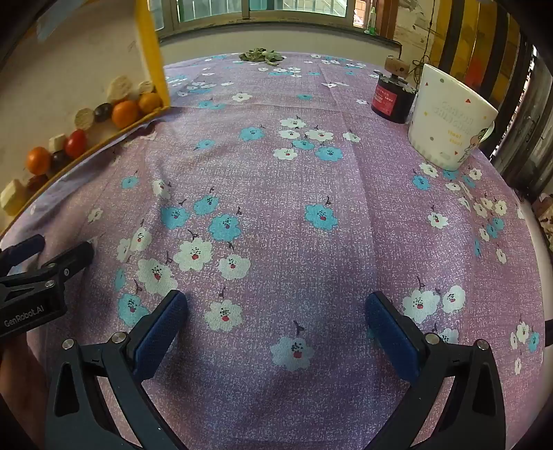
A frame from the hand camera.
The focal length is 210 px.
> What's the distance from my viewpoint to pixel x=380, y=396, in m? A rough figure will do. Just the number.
0.08
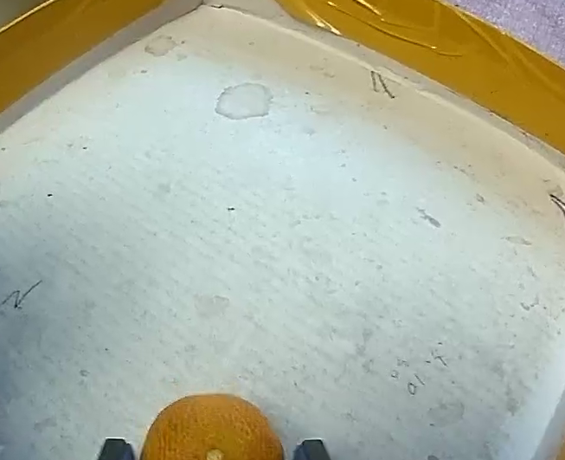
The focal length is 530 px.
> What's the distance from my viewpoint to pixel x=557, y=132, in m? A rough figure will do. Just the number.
0.19
